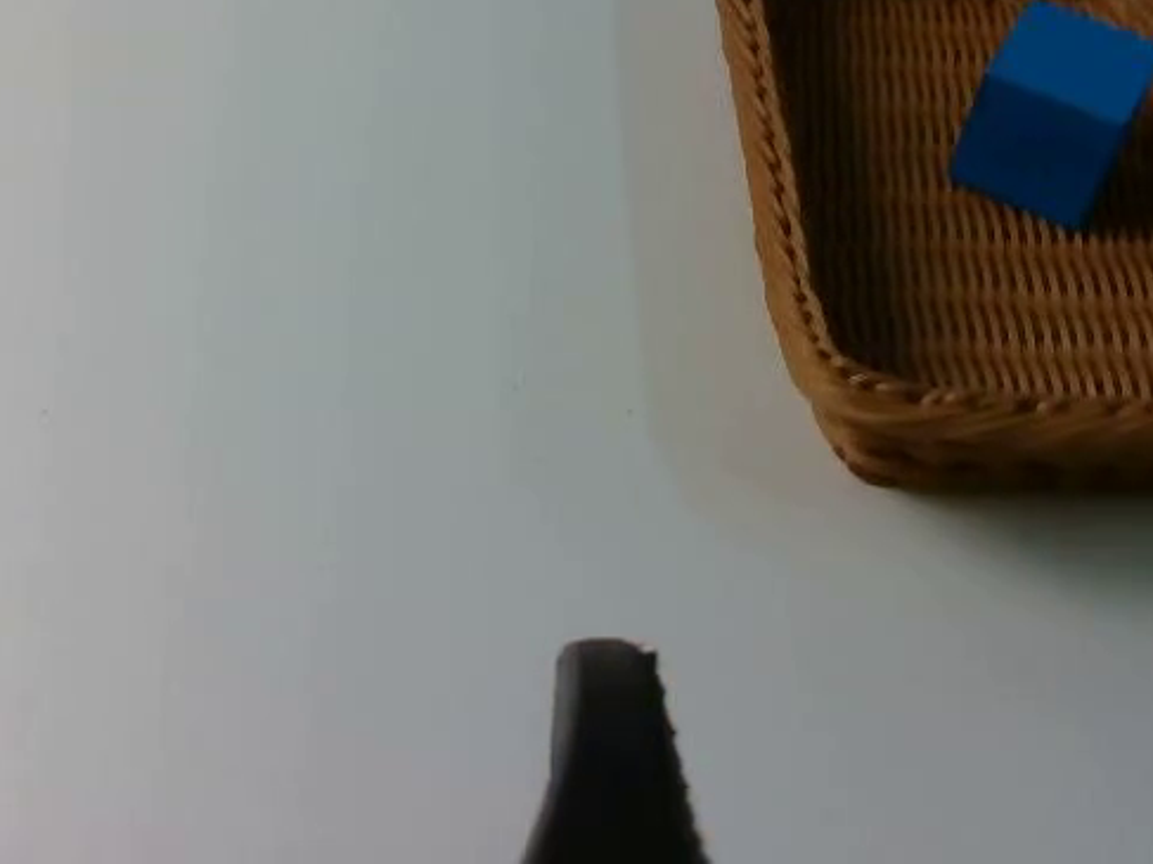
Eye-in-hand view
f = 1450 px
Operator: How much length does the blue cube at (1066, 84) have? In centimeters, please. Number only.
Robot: 7
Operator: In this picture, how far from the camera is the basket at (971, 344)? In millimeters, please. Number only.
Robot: 505
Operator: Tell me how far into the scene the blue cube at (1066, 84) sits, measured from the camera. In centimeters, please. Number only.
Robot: 51
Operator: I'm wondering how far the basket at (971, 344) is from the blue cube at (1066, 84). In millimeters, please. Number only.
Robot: 97
